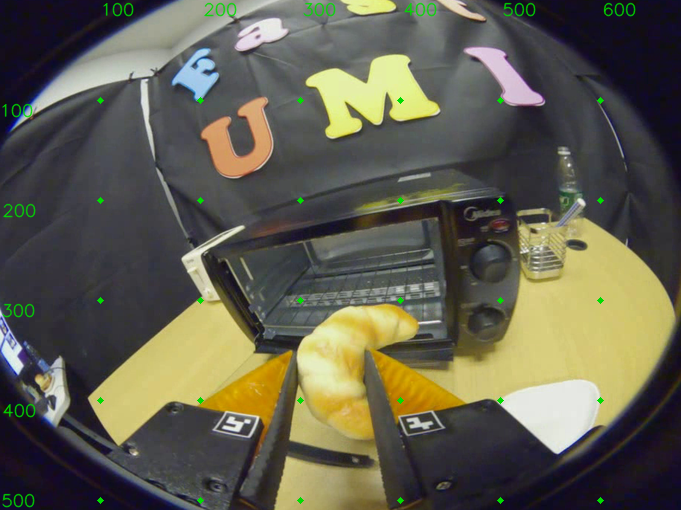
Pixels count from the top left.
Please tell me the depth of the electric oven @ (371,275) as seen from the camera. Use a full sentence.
The camera sees the electric oven @ (371,275) at a depth of 15.7 inches.
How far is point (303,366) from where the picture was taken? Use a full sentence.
Measured from the camera, point (303,366) is 4.7 inches away.
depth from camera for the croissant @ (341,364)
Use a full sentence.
By my estimate, the croissant @ (341,364) is 4.7 inches from the camera.
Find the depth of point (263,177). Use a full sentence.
The distance from the camera to point (263,177) is 29.2 inches.
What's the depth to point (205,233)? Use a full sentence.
The camera is separated from point (205,233) by 34.1 inches.
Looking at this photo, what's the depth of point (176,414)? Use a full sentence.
From where the picture was taken, point (176,414) is about 2.0 inches away.
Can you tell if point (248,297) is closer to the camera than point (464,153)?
Yes.
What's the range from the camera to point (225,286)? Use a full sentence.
Point (225,286) appears at a camera distance of 11.1 inches.
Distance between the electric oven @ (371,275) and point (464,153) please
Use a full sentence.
A string stretched from the electric oven @ (371,275) to point (464,153) would measure 19.0 inches.
